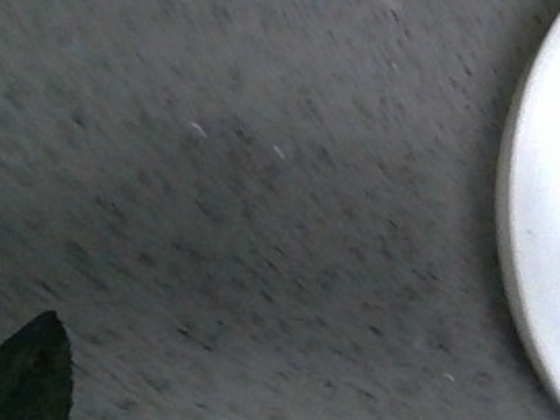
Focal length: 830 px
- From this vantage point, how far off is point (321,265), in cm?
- The camera is 21.8 centimetres from point (321,265).
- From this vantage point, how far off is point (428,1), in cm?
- The camera is 23.8 centimetres from point (428,1).
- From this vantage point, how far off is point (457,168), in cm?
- The camera is 23.4 centimetres from point (457,168).
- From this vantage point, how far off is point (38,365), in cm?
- The camera is 9.3 centimetres from point (38,365).
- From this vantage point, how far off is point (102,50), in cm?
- The camera is 20.5 centimetres from point (102,50).
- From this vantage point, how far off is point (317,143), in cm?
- The camera is 22.1 centimetres from point (317,143).
